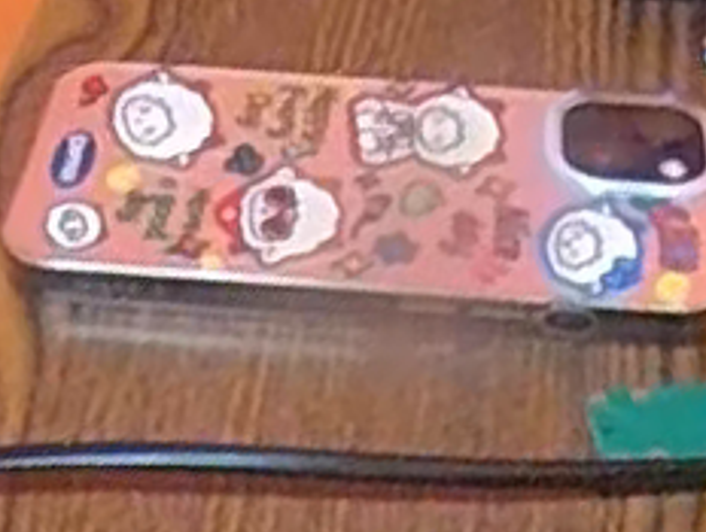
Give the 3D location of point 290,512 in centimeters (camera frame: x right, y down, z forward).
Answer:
(-1.1, 4.3, 31.8)

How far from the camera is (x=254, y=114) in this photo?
38.5 cm

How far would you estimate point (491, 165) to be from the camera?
1.231ft

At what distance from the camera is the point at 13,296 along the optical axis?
35.9cm

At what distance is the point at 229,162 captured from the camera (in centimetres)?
37.5

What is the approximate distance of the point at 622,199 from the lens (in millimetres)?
368

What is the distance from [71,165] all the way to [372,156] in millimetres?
62

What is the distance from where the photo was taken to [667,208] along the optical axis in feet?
1.20

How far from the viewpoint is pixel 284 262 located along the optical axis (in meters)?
0.35

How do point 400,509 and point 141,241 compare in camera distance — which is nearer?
point 400,509

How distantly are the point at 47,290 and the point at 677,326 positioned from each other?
12.3 cm

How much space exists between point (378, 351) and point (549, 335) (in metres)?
0.03

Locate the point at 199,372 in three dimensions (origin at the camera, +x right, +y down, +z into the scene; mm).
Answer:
(-30, 21, 349)

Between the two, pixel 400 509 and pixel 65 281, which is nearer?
pixel 400 509

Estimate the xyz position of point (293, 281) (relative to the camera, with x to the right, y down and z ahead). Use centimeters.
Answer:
(-1.2, 0.3, 35.4)

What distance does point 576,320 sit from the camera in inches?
13.66

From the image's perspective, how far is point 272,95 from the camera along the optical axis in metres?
0.39

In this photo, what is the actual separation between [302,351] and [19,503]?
6.3 cm

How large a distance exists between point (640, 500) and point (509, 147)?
8.9 centimetres
